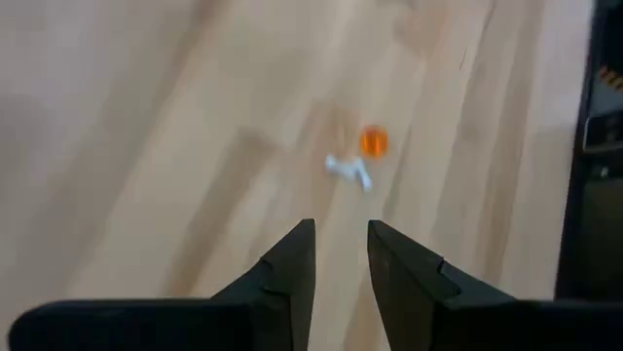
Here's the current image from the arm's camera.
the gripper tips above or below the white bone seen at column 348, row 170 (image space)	below
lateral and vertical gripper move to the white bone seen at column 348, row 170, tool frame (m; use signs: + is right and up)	(0.017, -0.024)
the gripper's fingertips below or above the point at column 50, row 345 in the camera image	above
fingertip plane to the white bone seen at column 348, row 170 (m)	0.141
